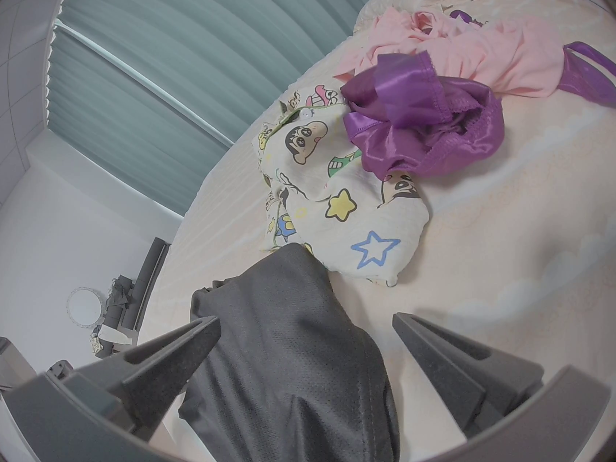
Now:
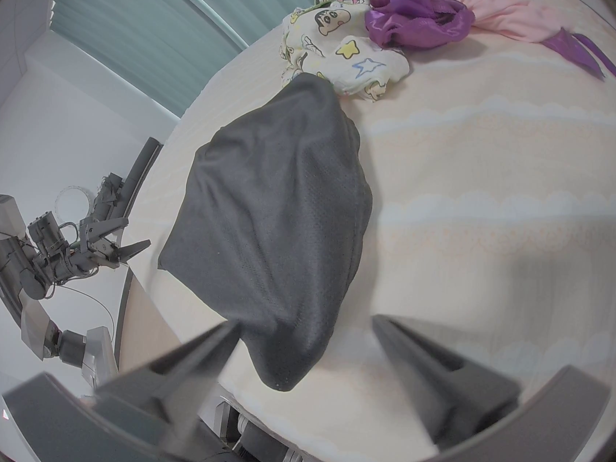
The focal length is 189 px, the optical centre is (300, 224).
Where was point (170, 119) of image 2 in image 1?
[174, 219]
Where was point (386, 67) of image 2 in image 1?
[401, 246]
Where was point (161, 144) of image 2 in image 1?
[167, 244]
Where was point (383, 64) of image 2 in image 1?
[396, 242]
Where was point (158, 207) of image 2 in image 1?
hidden
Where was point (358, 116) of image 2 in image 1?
[372, 313]
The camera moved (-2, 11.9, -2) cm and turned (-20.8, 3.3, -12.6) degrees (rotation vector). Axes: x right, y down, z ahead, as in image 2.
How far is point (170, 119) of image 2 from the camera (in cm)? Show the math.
Match in image 1: (174, 219)
Lens distortion: too large to triangulate
Depth: about 202.4 cm
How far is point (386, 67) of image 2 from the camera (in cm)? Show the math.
Match in image 1: (401, 246)
Lens distortion: too large to triangulate
Depth: about 12.1 cm
